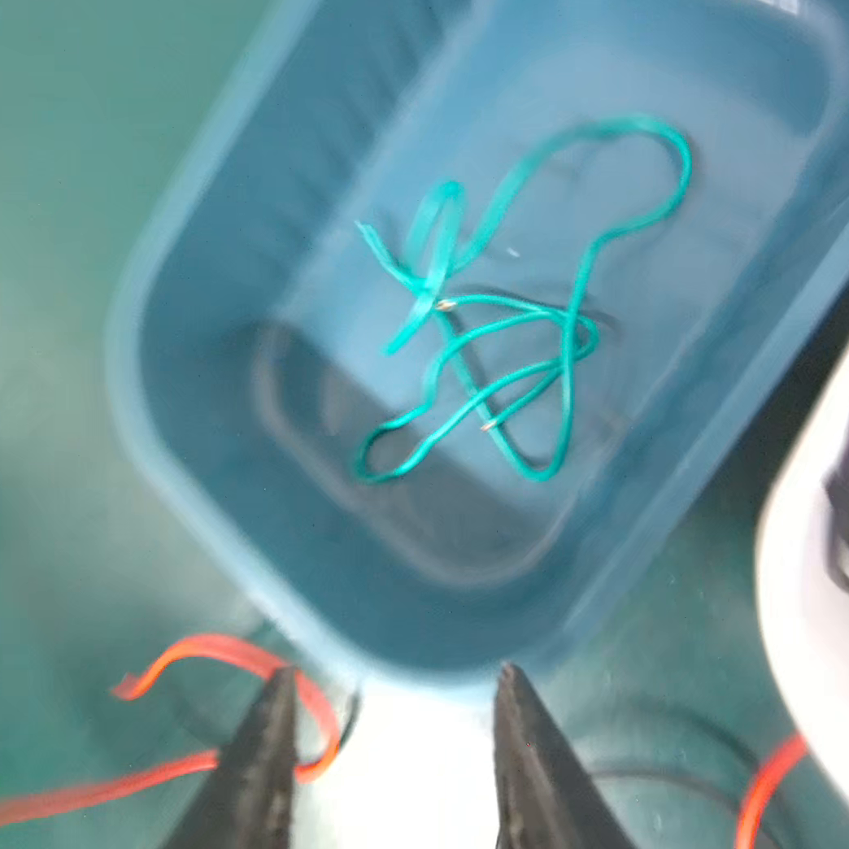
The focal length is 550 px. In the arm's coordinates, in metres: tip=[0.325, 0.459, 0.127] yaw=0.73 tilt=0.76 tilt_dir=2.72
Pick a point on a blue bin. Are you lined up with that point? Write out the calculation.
Blue bin: at (808, 39)
Going straight down, the gripper lands at: (458, 635)
Error right in the image ~ 0.108 m
Error up in the image ~ 0.165 m
Image right, in the arm's axes = (cos(yaw), sin(yaw)) = (cos(0.73), sin(0.73)) = (0.745, 0.667)
Image up, in the arm's axes = (-sin(yaw), cos(yaw)) = (-0.667, 0.745)
Move = error right * image right + error up * image up = 0.108 * (0.745, 0.667) + 0.165 * (-0.667, 0.745) = (-0.030, 0.195) m
Goal = tip + move = (0.325, 0.459) + (-0.030, 0.195) = (0.295, 0.654) m
Distance to move = sqrt((-0.030)**2 + 0.195**2) = 0.197 m
Lined up (within 0.02 m)? 0.197 >= 0.02, so no
